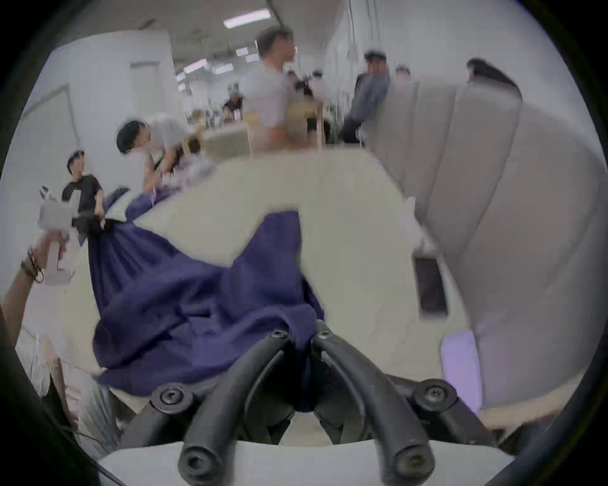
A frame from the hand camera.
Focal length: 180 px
Seen from the camera, the spot at pixel 332,246 lies at a depth of 17.0 inches.
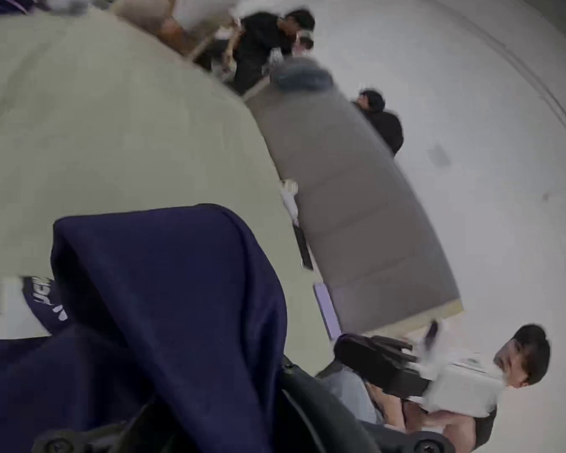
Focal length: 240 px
Seen from the camera, the spot at pixel 453,309 lies at a depth of 22.1 inches.
